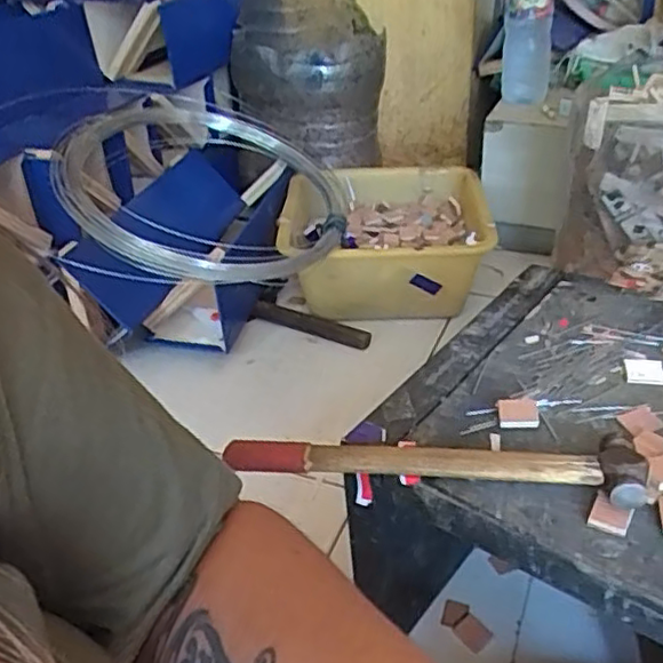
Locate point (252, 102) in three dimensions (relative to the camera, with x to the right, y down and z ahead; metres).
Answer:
(-0.117, -0.339, 1.054)

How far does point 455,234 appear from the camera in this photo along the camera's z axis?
3.093 feet

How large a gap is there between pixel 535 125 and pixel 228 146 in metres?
0.431

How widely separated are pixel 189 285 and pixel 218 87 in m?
0.420

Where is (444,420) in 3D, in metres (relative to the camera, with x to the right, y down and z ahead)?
(0.073, 0.058, 0.461)

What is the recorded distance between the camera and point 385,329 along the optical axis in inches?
35.69

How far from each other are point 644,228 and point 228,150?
59.4 cm

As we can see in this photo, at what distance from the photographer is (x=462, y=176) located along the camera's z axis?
1010mm

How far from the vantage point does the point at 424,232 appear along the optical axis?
91.9 centimetres

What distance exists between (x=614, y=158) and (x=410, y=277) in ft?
0.860

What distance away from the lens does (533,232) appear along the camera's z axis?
101.5cm

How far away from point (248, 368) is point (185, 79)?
44.4 cm

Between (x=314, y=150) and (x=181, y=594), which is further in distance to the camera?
(x=314, y=150)

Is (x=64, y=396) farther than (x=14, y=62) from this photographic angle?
No

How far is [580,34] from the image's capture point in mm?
1124

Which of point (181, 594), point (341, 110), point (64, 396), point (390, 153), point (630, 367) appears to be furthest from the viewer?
point (390, 153)

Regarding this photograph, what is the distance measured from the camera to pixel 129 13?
975 millimetres

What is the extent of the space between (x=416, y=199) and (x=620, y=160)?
33.2cm

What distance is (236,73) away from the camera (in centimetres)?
106.1

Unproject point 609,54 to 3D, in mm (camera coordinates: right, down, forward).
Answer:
(401, -399, 1012)

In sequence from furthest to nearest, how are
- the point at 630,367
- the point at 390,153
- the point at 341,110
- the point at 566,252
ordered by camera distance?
the point at 390,153 > the point at 341,110 > the point at 566,252 > the point at 630,367

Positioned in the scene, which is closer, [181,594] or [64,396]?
[64,396]

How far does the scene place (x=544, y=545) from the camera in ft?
1.234
